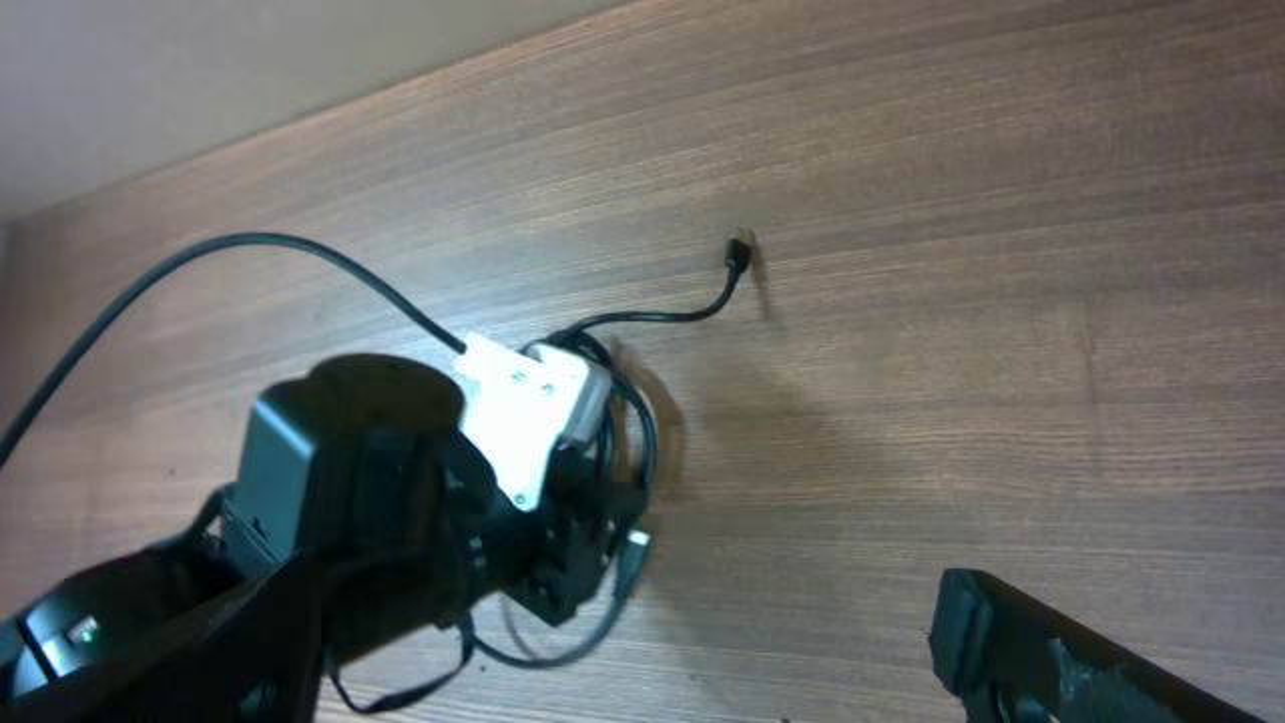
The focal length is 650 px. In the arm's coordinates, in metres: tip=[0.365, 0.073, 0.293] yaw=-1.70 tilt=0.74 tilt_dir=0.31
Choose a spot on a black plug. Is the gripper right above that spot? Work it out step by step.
Black plug: at (737, 250)
Going straight down, the gripper lands at: (829, 534)
Offset right in the picture ≈ -0.047 m
Offset up in the picture ≈ 0.177 m
Picture right, in the arm's axes = (cos(yaw), sin(yaw)) = (cos(-1.70), sin(-1.70)) = (-0.129, -0.992)
Picture up, in the arm's axes = (-sin(yaw), cos(yaw)) = (0.992, -0.129)
Move = offset right · picture right + offset up · picture up = -0.047 · (-0.129, -0.992) + 0.177 · (0.992, -0.129) = (0.182, 0.024) m
New position = tip + move = (0.365, 0.073) + (0.182, 0.024) = (0.547, 0.097) m
Length of the move = √(0.182² + 0.024²) = 0.184 m
Lined up (within 0.02 m)? 0.184 ≥ 0.02, so no
